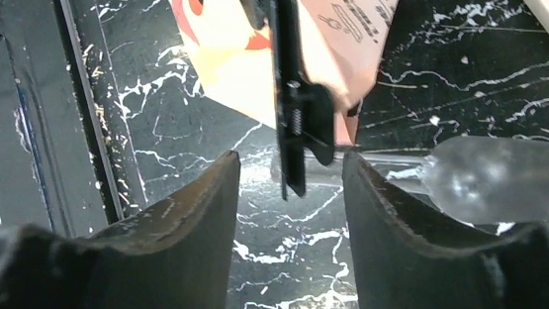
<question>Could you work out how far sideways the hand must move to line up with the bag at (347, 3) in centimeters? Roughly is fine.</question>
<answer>Right 3 cm</answer>
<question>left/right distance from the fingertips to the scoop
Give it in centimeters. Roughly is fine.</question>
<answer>Right 14 cm</answer>
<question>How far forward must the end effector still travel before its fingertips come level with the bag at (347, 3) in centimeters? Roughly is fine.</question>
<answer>10 cm</answer>
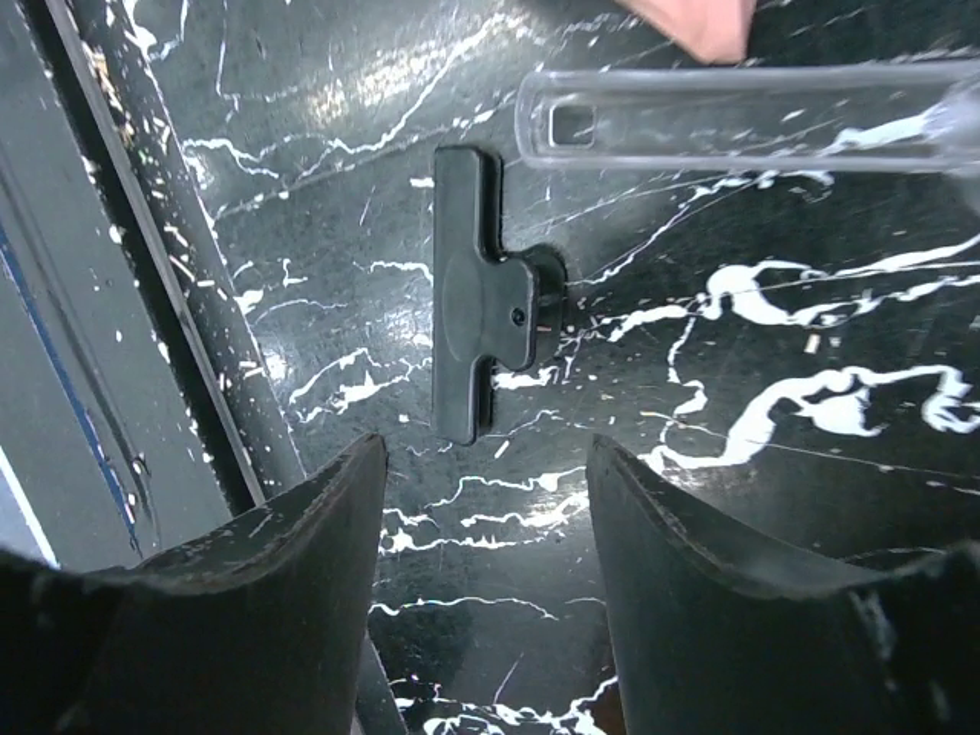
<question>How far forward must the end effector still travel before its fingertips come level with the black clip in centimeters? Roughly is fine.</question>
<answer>6 cm</answer>
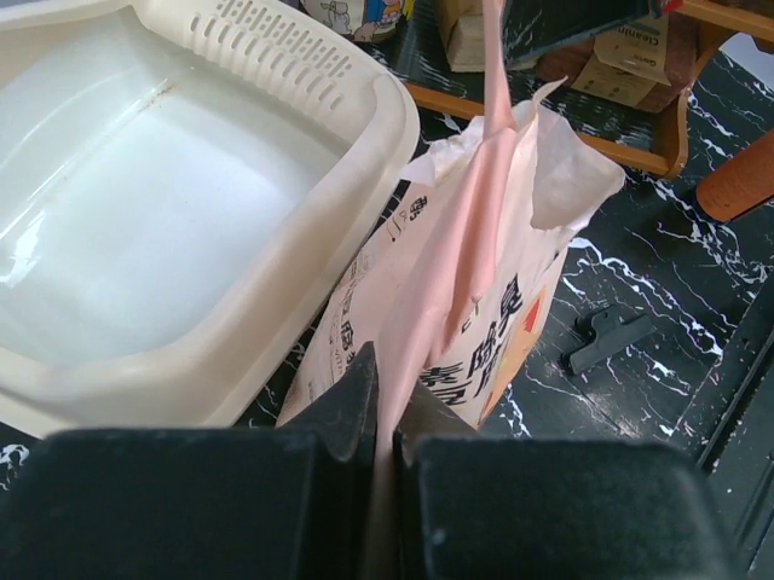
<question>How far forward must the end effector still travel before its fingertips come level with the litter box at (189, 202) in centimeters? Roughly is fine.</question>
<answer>25 cm</answer>
